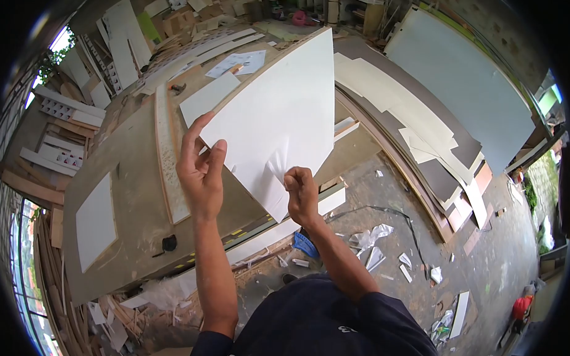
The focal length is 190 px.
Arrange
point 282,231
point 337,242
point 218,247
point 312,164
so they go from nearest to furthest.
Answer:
1. point 218,247
2. point 337,242
3. point 312,164
4. point 282,231

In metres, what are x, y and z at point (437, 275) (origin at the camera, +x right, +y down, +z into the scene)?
(1.285, 0.787, 1.042)

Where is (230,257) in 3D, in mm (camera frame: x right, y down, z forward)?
(-403, 583, 1277)

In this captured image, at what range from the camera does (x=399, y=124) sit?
5.126 feet

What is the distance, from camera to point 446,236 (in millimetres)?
1148

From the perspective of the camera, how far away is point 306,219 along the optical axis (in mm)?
380

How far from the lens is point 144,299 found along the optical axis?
1.045 meters

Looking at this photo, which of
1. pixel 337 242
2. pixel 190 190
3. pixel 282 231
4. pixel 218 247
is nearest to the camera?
pixel 190 190

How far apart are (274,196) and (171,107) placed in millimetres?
948

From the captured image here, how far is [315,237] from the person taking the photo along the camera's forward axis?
1.309 ft

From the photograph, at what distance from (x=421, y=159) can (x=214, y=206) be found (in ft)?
5.862

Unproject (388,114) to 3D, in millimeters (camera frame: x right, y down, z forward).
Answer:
(1020, -646, 1627)

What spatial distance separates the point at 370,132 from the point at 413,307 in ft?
5.096

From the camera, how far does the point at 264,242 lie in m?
1.310

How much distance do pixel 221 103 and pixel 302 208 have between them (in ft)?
0.789

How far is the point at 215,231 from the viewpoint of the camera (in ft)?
0.943

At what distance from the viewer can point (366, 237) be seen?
4.140 feet

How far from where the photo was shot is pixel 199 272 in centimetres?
28.5

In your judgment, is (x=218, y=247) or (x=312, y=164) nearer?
(x=218, y=247)

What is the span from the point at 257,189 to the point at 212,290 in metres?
0.237

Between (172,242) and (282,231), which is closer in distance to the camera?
(172,242)

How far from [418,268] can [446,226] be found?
0.452 m
